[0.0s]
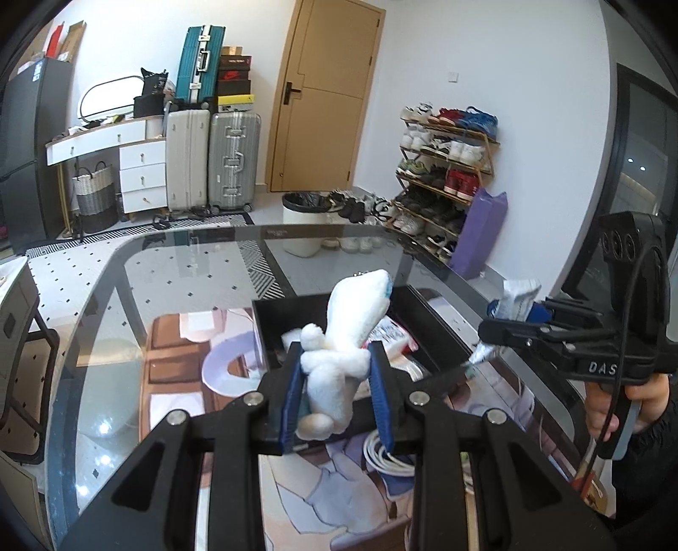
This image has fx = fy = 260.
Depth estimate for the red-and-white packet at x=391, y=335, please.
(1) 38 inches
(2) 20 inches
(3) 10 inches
3
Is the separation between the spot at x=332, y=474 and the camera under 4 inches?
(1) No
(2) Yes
1
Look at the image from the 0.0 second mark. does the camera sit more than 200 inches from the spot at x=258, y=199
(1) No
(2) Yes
1
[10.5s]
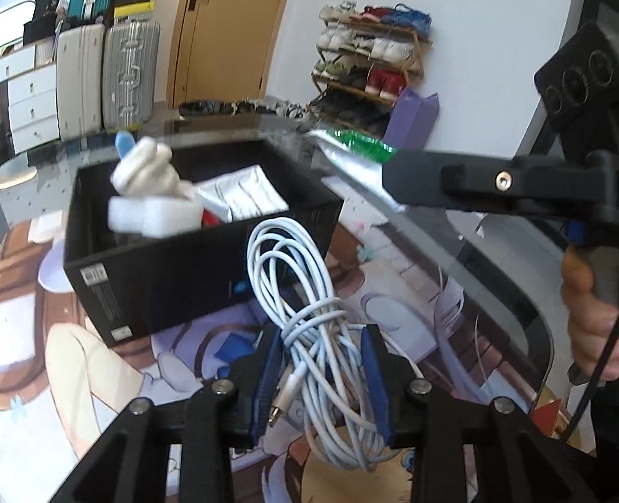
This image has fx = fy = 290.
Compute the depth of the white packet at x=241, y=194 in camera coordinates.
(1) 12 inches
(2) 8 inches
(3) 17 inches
2
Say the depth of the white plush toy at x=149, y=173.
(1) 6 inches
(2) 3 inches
1
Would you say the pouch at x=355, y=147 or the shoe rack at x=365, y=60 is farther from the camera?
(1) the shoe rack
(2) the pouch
1
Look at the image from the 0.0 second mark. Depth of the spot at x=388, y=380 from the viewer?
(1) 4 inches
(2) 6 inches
1
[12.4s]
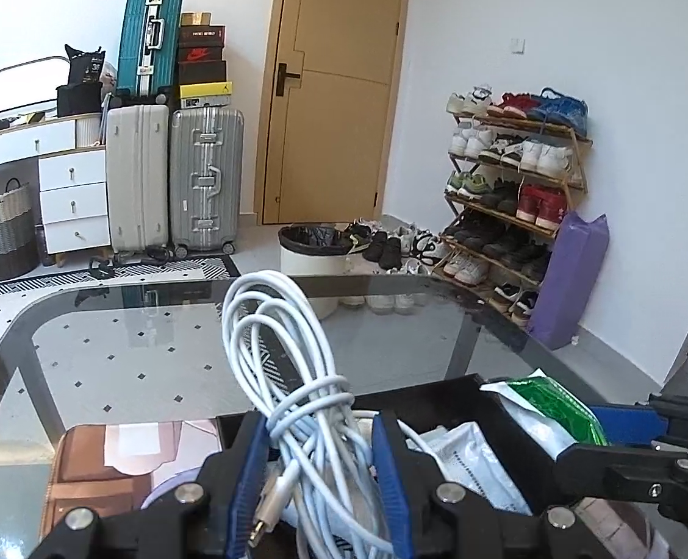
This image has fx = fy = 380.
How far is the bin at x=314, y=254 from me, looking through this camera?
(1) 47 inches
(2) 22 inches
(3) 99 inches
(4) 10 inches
1
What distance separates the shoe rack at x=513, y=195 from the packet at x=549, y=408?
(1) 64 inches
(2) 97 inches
1
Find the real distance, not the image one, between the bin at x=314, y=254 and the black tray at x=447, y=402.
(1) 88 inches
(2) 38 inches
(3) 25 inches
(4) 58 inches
2
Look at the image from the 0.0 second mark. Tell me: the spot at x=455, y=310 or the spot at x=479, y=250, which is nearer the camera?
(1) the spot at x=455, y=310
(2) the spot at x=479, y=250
1
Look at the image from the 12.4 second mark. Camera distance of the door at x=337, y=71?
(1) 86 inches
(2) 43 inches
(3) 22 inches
1
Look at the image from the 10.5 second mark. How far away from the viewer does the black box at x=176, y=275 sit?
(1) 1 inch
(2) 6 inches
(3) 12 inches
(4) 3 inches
2
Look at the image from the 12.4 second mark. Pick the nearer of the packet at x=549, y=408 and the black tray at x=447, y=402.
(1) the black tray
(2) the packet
2
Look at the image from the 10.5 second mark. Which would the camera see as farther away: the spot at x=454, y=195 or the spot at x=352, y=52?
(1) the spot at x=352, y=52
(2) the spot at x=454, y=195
1
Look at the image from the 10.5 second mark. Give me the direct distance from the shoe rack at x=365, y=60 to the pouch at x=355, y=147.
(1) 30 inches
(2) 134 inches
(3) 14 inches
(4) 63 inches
4
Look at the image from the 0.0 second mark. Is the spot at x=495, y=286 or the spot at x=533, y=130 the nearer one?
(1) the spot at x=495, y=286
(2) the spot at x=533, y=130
2
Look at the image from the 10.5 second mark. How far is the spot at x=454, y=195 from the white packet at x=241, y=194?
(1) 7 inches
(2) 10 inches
1
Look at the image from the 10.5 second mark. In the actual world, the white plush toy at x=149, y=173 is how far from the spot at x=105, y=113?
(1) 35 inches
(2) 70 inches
2
